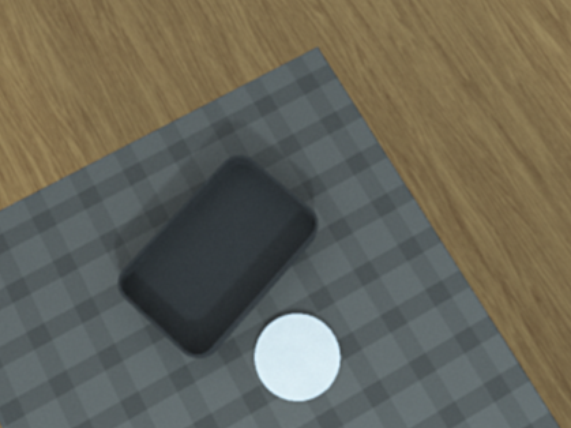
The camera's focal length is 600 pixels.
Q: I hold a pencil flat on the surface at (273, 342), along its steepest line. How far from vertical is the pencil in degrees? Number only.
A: 90
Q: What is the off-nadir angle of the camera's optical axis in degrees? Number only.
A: 14
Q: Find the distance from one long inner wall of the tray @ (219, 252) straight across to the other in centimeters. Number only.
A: 13
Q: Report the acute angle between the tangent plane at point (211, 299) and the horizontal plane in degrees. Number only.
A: 0
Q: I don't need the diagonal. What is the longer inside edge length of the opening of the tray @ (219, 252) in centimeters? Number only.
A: 20
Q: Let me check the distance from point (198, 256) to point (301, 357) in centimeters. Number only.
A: 16
